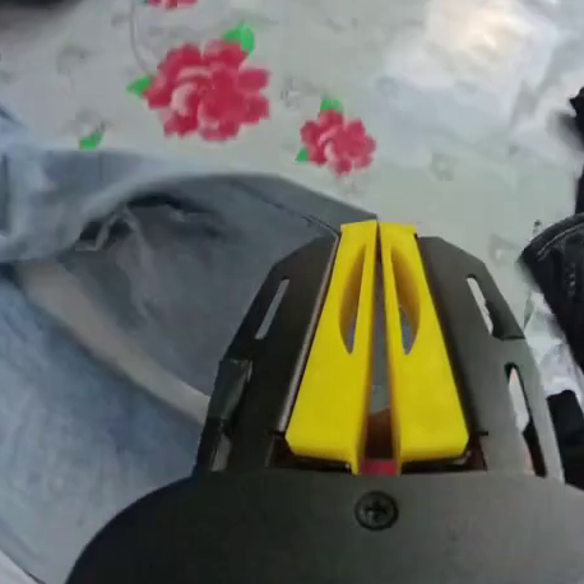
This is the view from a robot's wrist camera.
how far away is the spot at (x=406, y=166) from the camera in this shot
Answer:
Roughly 0.429 m from the viewpoint.
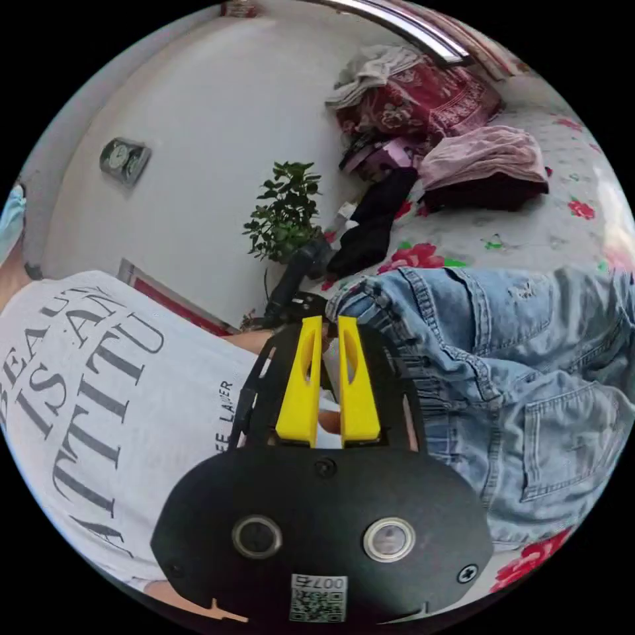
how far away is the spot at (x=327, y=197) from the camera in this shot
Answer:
Roughly 1.117 m from the viewpoint.
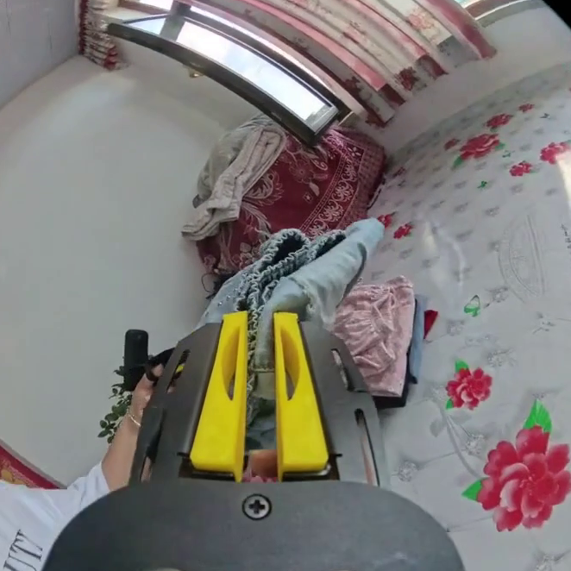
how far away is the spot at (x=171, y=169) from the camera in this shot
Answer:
Roughly 1.414 m from the viewpoint.
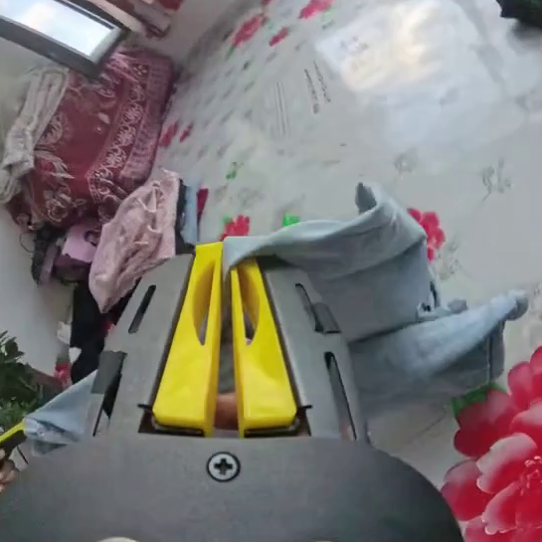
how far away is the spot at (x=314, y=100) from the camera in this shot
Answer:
Roughly 0.585 m from the viewpoint.
